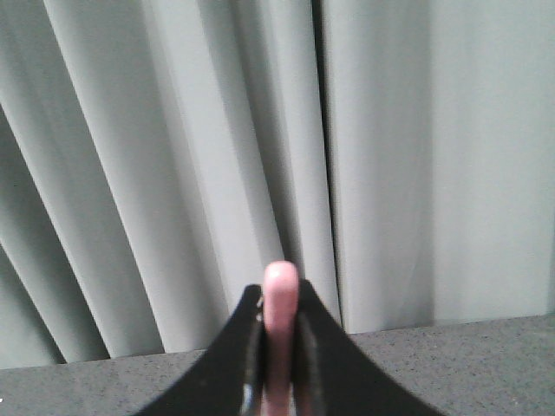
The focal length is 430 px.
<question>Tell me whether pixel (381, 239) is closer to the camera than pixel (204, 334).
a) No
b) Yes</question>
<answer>b</answer>
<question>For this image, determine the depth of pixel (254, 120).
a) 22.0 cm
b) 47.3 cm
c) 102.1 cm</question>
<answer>b</answer>
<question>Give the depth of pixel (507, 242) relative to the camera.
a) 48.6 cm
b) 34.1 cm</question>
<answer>a</answer>
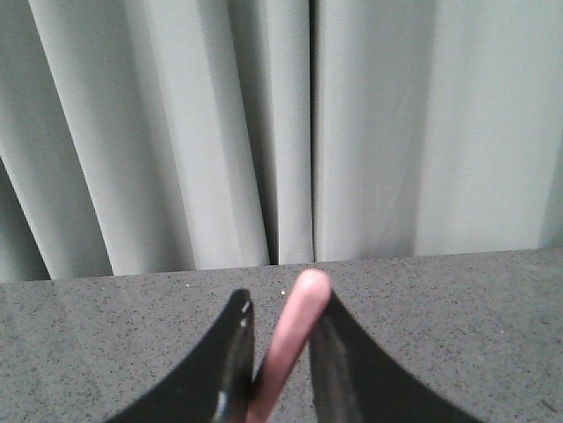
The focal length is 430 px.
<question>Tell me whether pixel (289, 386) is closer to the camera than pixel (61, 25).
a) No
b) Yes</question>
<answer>b</answer>
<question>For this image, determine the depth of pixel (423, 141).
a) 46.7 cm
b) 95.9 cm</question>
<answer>a</answer>
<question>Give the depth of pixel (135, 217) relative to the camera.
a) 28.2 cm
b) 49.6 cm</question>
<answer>b</answer>
